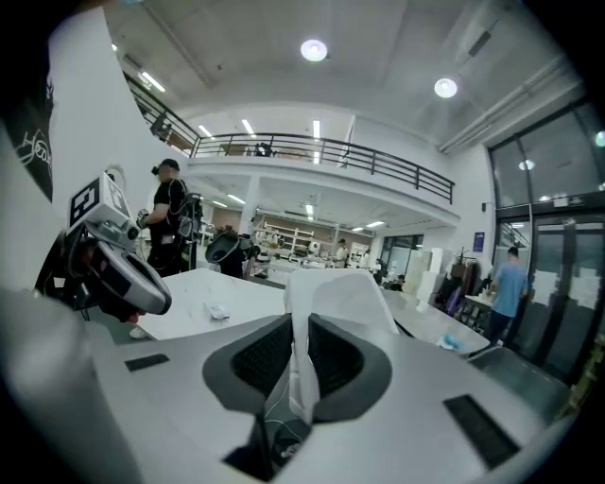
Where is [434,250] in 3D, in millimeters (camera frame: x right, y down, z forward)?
(3655, 155, 3116)

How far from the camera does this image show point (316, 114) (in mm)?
3886

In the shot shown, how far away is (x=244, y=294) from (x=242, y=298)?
0.156 feet

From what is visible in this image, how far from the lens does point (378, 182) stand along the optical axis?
2.788 meters

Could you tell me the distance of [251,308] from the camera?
0.616m

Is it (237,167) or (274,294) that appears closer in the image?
(274,294)

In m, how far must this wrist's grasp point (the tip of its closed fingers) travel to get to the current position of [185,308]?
0.601

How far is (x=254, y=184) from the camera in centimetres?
303.1

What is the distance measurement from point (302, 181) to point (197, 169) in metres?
3.033

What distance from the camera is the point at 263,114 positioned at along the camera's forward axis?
4.106 meters

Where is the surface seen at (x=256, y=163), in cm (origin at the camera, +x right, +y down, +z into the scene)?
(-103.2, -188.1, 292.7)

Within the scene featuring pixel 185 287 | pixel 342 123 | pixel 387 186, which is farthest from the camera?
pixel 342 123

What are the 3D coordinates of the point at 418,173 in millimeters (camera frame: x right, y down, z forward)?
(3001, -1857, 2859)

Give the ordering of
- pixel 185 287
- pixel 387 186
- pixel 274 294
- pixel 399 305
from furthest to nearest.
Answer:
pixel 387 186 > pixel 399 305 > pixel 274 294 > pixel 185 287

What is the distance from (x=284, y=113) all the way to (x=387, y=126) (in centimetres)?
346.8

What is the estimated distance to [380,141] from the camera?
3.029 meters

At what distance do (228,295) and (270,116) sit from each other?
20.313 ft

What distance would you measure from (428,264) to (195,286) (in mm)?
4750

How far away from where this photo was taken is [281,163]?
9.492 ft

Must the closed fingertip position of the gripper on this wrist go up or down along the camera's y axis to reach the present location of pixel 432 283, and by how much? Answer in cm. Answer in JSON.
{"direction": "down", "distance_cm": 90.1}

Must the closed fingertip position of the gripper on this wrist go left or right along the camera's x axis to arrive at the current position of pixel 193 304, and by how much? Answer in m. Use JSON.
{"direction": "left", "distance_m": 0.449}

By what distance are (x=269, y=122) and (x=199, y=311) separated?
6475 mm

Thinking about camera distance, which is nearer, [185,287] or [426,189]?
[185,287]

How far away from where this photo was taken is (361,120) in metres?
3.050

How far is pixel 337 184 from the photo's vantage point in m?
2.910

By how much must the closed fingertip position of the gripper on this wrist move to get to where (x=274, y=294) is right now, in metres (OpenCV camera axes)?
(-0.160, 0.249, 0.739)

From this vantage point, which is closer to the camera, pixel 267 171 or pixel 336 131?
pixel 267 171
